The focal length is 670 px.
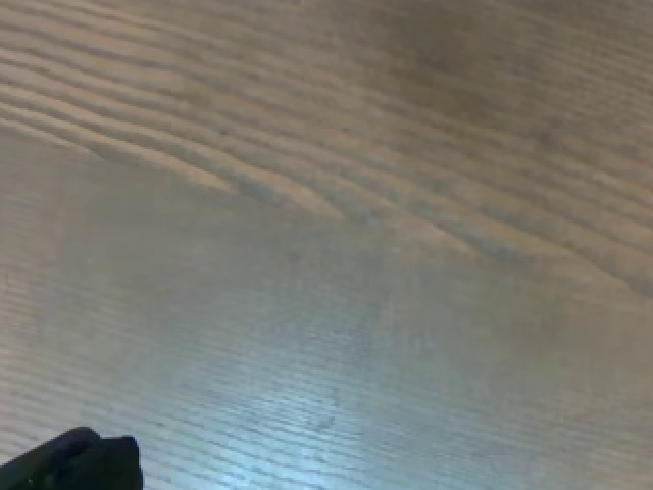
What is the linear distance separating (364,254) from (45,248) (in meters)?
0.168

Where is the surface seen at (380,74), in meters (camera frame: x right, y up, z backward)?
(0.031, 0.094, -0.365)

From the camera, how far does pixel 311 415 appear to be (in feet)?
1.181

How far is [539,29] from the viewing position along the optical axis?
35.8 cm

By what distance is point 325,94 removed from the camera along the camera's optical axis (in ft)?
1.205

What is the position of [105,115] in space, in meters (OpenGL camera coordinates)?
(-0.116, 0.070, -0.378)

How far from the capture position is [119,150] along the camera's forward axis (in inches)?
14.82

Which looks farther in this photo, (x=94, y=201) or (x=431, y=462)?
(x=94, y=201)

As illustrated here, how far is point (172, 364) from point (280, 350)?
5.7 centimetres

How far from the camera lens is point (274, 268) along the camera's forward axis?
1.199 ft

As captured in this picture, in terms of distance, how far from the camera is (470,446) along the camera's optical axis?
351 millimetres

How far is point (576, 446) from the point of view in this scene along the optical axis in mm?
345

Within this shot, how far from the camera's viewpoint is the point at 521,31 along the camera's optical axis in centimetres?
35.9

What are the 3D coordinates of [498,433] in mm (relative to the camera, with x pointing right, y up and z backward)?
(93, -102, -350)

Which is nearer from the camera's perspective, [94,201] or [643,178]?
[643,178]

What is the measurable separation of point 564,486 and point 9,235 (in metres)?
0.325

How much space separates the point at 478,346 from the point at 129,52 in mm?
247

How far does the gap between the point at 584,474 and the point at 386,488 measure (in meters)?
0.108

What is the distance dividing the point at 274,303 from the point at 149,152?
105 millimetres

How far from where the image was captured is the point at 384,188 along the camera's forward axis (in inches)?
14.24
